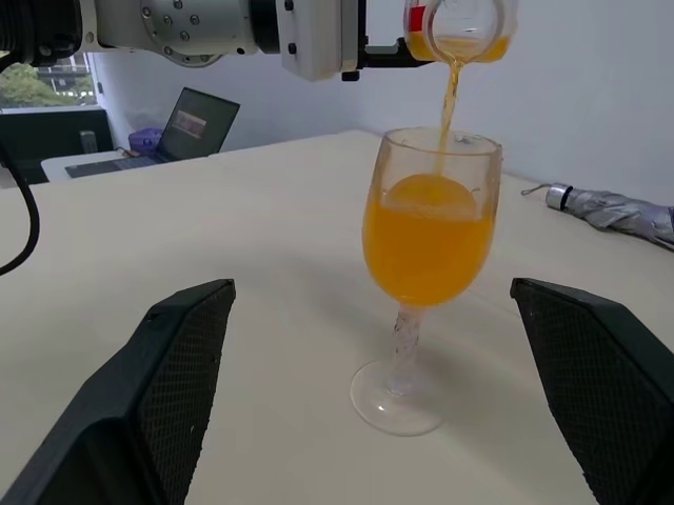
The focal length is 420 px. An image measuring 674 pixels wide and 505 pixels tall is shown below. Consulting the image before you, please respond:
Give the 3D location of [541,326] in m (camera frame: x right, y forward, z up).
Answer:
(0.046, 0.091, -0.016)

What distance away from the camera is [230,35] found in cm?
26.0

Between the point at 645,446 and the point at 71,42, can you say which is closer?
the point at 645,446

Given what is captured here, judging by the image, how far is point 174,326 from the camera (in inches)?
2.85

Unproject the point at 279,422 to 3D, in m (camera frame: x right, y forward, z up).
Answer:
(-0.033, 0.262, -0.107)

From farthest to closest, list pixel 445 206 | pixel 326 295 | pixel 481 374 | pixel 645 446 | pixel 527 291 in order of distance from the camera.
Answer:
pixel 326 295, pixel 481 374, pixel 445 206, pixel 527 291, pixel 645 446

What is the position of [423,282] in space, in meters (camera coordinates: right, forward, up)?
(0.049, 0.220, -0.016)

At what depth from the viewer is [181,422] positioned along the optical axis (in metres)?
0.070

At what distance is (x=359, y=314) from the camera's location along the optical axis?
36.4cm

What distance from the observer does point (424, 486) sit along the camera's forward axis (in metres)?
0.228

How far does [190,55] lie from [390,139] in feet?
0.518

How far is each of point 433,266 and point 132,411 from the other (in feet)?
0.577

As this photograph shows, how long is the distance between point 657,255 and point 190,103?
1.139 m

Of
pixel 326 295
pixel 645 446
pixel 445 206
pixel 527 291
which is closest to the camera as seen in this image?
pixel 645 446

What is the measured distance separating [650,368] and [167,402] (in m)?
0.074

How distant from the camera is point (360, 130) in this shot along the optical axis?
0.950 meters

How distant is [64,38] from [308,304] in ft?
0.845

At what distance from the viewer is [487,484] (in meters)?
0.230

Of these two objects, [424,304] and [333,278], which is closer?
[424,304]

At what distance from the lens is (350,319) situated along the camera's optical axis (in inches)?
14.06

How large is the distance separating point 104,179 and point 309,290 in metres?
0.454

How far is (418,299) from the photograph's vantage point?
23.2cm

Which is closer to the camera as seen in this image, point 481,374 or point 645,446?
point 645,446
